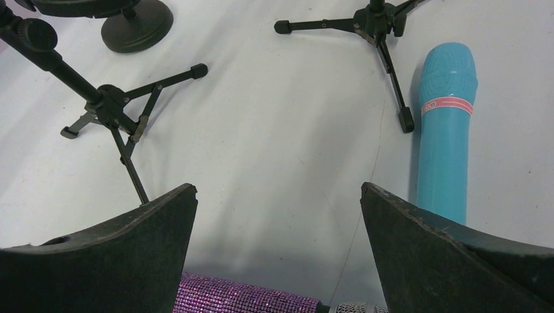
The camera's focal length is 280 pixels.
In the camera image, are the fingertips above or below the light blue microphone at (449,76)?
below
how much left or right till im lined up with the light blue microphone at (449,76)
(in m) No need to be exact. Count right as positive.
0.14
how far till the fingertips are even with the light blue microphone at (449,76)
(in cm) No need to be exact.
12
